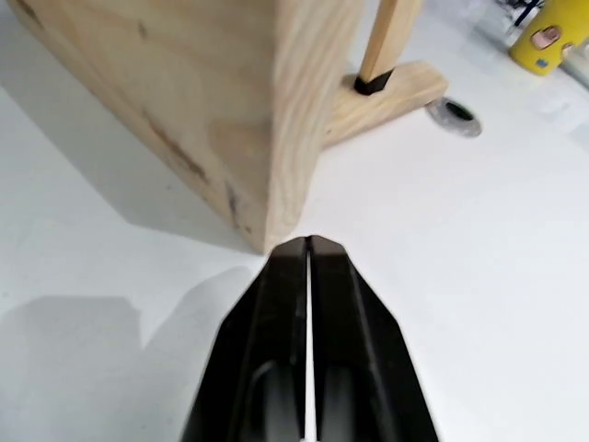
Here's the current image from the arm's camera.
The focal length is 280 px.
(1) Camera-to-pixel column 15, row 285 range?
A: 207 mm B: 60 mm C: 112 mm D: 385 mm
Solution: C
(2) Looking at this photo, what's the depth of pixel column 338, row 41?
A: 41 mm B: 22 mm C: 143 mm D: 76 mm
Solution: D
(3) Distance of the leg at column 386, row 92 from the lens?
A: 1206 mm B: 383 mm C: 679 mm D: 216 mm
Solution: D
